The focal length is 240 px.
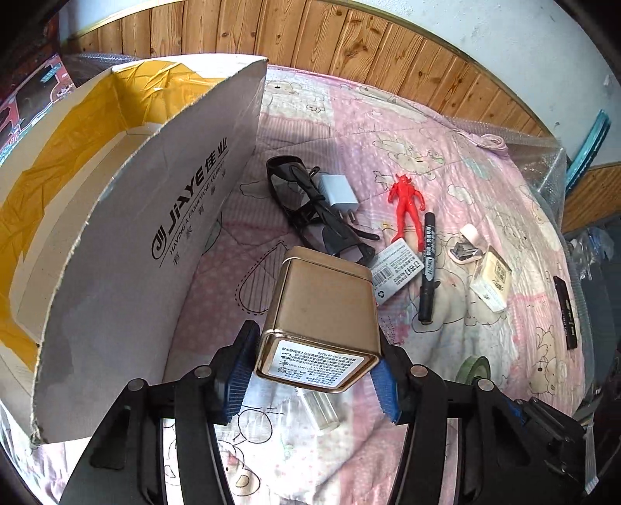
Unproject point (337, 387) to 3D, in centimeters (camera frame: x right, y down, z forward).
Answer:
(1.3, 6.1, 10.6)

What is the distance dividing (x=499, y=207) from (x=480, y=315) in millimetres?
290

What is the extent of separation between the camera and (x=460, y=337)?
0.198m

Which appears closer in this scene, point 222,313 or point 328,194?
point 222,313

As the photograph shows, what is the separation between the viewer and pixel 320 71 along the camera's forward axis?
430 millimetres

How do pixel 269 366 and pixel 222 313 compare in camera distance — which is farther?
pixel 222 313

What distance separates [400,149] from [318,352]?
37.7 cm

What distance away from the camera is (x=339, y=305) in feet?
0.311

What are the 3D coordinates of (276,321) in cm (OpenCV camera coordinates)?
(-1.2, 2.1, 8.4)

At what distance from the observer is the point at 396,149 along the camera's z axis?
34.5 cm

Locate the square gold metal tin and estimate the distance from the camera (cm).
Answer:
(321, 315), 9.0 cm

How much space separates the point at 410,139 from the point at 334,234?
0.329 metres

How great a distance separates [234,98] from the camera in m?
0.139

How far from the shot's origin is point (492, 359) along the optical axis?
0.645 feet

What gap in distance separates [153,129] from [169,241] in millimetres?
251

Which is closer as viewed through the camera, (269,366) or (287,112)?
(269,366)

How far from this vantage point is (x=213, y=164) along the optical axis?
0.151 metres

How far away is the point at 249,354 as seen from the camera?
0.319ft
